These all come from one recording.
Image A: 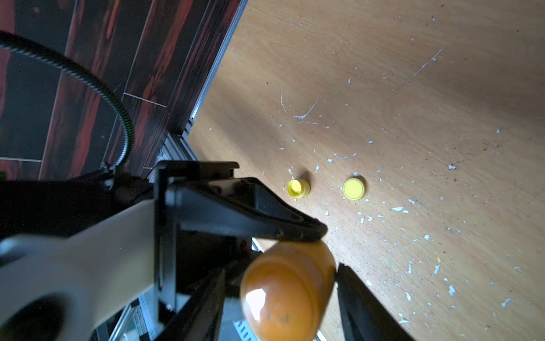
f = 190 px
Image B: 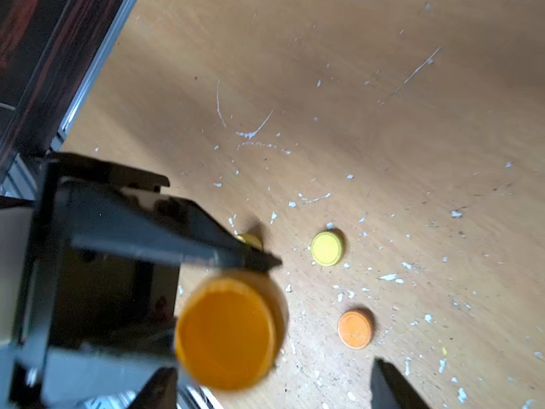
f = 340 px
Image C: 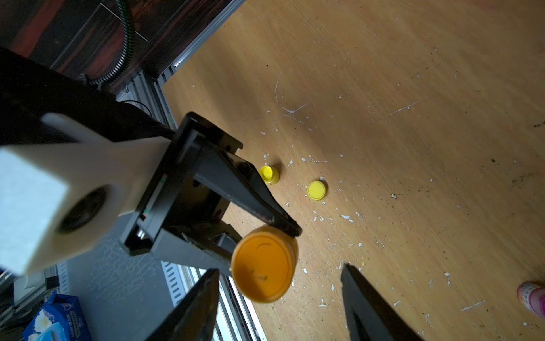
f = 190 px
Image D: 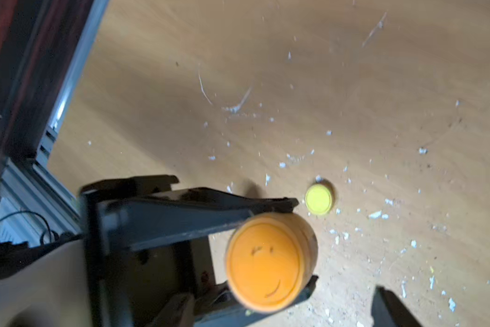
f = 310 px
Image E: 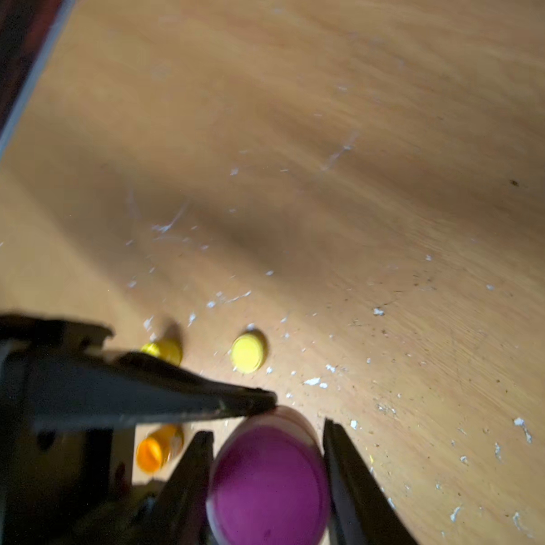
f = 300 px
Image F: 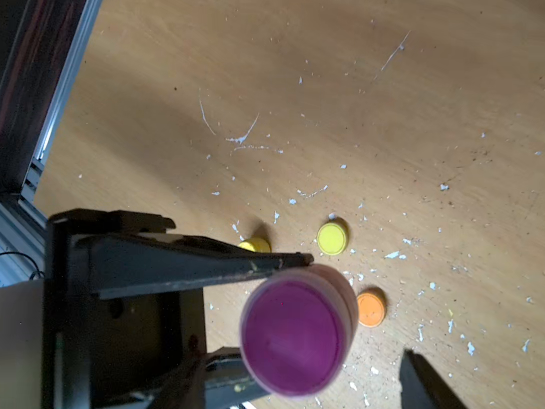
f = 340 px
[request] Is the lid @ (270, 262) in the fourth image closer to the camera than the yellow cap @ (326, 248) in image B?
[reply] Yes.
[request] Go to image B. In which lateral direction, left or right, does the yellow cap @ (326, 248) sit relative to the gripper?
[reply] Right.
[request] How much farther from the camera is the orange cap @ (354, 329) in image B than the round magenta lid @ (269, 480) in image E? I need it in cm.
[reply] 24.4 centimetres.
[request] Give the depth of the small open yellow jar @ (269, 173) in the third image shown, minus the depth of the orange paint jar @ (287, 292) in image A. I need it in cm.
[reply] 29.0 centimetres.
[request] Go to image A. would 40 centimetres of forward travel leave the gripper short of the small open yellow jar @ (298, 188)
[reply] No.
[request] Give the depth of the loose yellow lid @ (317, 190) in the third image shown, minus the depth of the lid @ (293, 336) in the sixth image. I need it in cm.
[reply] 24.8 centimetres.
